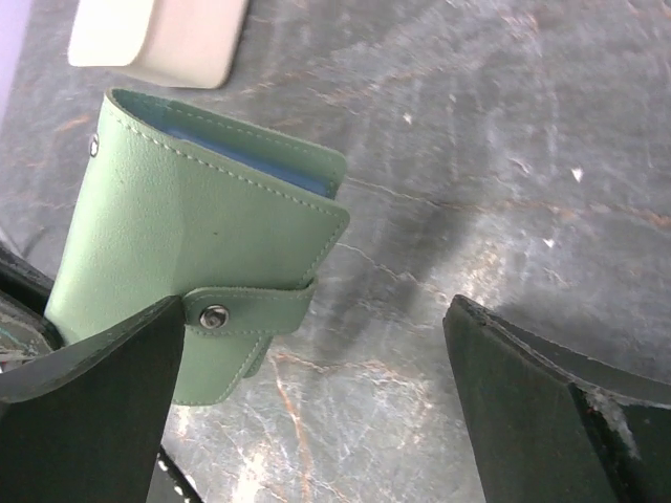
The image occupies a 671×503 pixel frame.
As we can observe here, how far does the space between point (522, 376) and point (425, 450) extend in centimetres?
9.1

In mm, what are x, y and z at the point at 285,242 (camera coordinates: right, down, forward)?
(-15, -3, 138)

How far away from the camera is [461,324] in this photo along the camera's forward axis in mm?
133

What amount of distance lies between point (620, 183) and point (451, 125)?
64 millimetres

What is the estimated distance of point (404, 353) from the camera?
7.14 inches

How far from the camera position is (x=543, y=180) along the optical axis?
0.158 m

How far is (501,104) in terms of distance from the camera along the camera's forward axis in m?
0.170

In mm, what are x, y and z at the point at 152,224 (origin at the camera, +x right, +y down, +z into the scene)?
(-52, -8, 127)

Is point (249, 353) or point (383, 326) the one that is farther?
point (383, 326)

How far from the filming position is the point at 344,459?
0.629ft

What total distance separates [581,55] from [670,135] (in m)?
0.040

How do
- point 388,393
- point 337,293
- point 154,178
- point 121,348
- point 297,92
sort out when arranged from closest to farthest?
point 121,348, point 154,178, point 388,393, point 337,293, point 297,92

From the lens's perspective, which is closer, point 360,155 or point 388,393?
point 388,393

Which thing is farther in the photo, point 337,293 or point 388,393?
point 337,293

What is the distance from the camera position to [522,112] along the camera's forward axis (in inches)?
6.50

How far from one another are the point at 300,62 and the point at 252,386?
172 millimetres

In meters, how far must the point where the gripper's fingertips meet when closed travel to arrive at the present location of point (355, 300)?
0.052

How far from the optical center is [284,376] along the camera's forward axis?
21.9cm

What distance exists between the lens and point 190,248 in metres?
0.132

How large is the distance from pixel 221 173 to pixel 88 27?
23.8 centimetres

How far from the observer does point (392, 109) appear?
200mm

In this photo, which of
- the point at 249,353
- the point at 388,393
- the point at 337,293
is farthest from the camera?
the point at 337,293

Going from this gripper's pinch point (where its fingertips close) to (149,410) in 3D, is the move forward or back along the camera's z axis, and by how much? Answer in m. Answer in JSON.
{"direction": "back", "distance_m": 0.034}

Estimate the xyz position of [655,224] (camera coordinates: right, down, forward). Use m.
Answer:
(0.095, -0.008, 0.137)

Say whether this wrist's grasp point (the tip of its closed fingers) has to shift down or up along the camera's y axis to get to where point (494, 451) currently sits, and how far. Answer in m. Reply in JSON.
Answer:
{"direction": "down", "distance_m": 0.030}

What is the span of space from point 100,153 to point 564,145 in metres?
0.145

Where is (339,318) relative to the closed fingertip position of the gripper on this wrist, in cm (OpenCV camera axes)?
(0.9, 1.3, 5.4)
